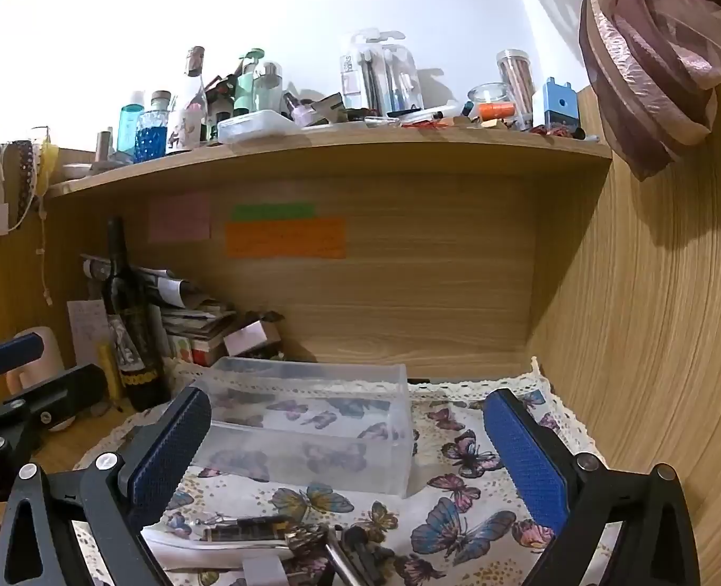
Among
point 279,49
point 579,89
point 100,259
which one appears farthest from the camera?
point 279,49

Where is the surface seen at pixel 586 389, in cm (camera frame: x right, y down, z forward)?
(27.0, 11.1, 31.0)

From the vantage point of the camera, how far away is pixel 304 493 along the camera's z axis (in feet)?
0.913

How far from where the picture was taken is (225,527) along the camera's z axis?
0.711ft

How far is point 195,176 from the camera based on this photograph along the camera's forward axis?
1.226ft

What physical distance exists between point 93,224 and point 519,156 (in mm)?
675

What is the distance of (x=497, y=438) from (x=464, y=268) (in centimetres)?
43.8

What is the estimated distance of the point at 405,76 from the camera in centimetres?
41.5

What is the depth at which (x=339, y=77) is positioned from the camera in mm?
470

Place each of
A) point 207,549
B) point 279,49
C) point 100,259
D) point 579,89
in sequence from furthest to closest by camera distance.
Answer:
1. point 279,49
2. point 100,259
3. point 579,89
4. point 207,549

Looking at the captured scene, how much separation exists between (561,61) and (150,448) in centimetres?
63.1

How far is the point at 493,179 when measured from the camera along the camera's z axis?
46.7 centimetres

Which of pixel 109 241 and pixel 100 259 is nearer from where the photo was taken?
pixel 109 241

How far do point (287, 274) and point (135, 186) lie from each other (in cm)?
29.0

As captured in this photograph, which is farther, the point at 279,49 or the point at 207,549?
the point at 279,49

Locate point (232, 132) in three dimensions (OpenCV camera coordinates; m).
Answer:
(-0.119, -0.153, 0.266)

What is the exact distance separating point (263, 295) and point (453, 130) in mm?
408

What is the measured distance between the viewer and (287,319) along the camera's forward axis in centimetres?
55.1

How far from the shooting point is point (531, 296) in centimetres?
50.2

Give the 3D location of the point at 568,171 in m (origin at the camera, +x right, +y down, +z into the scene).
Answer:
(0.273, -0.160, 0.346)

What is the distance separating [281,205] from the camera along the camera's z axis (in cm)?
51.0

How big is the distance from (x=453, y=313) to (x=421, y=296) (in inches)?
2.39

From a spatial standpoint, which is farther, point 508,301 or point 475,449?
point 508,301
